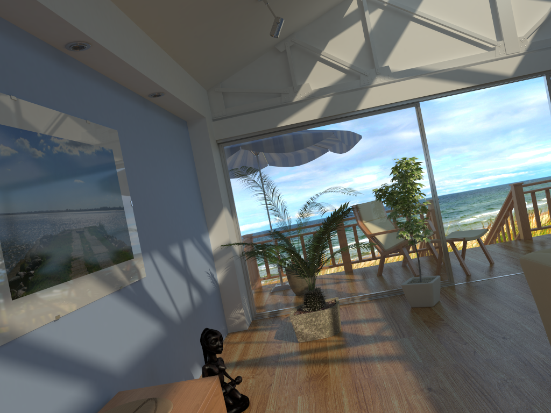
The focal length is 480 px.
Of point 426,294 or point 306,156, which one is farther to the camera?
point 306,156

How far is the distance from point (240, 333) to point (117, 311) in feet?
7.85

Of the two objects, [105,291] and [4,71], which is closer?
[4,71]

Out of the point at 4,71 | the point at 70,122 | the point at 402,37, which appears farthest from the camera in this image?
the point at 402,37

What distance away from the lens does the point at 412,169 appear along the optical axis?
4212 mm

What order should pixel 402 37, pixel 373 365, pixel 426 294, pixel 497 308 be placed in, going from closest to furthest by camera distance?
1. pixel 373 365
2. pixel 497 308
3. pixel 426 294
4. pixel 402 37

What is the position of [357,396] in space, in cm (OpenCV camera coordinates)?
(48, 112, 281)

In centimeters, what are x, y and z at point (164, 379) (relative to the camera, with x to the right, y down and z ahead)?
(-69, 109, 300)

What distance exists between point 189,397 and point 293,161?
3.45 meters

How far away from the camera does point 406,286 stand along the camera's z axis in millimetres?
4436

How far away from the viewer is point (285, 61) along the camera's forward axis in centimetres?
515

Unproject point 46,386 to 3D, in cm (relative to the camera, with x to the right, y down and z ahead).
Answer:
(-88, 69, 184)

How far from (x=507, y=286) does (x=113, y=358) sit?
146 inches

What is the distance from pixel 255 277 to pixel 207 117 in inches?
71.0

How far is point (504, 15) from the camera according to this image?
4.88m

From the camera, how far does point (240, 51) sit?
4687 millimetres

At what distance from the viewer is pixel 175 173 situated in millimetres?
4100

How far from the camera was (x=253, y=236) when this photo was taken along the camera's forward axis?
5.25m

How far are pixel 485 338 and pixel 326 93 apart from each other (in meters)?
2.90

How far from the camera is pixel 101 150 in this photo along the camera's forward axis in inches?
107

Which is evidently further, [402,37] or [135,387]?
[402,37]

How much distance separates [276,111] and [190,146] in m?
0.99

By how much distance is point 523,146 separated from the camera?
1089 centimetres
